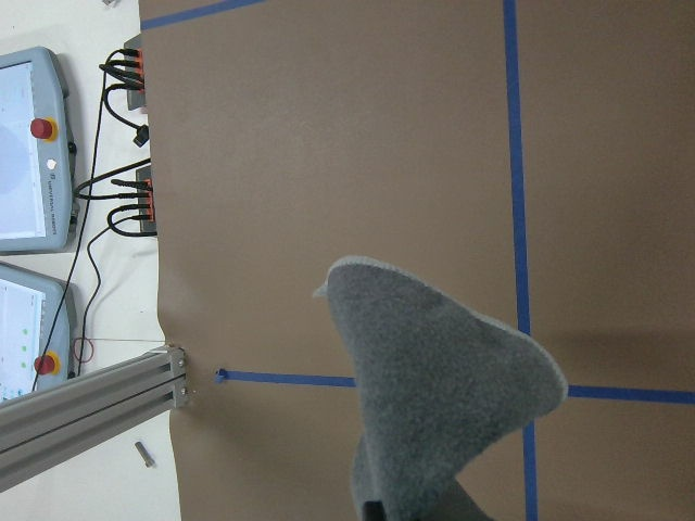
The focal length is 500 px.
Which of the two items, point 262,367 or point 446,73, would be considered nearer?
point 446,73

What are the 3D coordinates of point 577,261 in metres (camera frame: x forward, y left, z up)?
(0.425, -0.193, -0.002)

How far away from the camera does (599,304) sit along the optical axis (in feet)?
1.380

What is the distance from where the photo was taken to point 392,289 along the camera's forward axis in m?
0.210

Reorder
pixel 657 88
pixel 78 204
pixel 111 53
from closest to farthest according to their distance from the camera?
pixel 657 88 → pixel 111 53 → pixel 78 204

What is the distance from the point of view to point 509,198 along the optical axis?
0.441m

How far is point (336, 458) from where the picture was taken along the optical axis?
1.718 feet

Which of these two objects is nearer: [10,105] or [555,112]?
[555,112]

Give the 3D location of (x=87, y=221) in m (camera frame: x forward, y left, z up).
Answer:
(0.758, 0.395, 0.056)

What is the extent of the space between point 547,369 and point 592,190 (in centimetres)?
27.4

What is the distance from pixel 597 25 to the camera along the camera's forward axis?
405mm

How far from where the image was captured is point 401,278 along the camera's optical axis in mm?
218

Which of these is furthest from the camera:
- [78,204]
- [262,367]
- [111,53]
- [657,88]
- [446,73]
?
[78,204]

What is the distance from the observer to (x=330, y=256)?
1.666ft

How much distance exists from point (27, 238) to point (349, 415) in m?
0.589

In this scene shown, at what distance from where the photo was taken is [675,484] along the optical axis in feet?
1.345

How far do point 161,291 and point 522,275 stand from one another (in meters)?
0.400

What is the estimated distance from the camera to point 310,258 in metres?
0.517

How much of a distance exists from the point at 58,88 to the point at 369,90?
51.8cm

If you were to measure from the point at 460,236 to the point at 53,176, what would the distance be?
0.614 meters

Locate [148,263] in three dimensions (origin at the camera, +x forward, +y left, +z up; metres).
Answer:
(0.728, 0.291, -0.006)

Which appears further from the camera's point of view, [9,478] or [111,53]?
[111,53]

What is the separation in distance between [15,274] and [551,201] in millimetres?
783
